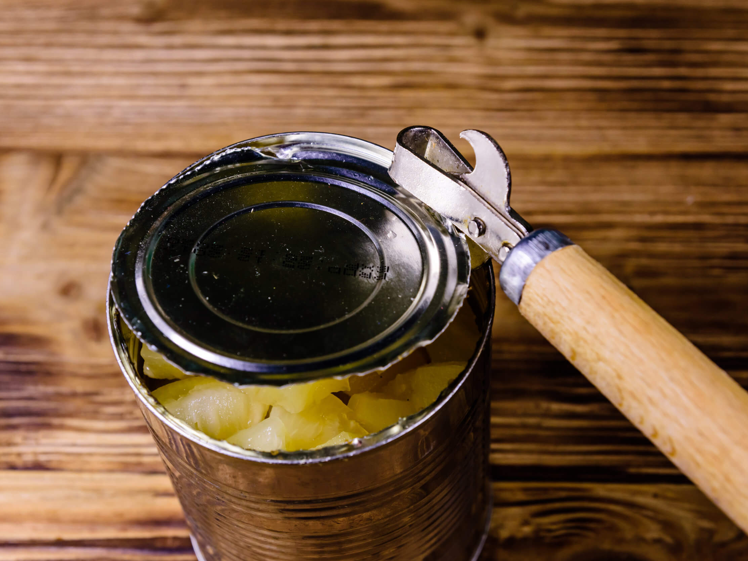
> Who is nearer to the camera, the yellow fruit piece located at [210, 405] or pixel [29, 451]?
the yellow fruit piece located at [210, 405]
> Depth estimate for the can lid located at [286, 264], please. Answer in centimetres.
26.0 centimeters
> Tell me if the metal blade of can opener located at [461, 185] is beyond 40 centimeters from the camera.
no
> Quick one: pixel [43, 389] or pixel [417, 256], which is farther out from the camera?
pixel [43, 389]
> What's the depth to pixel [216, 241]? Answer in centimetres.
26.6 centimeters
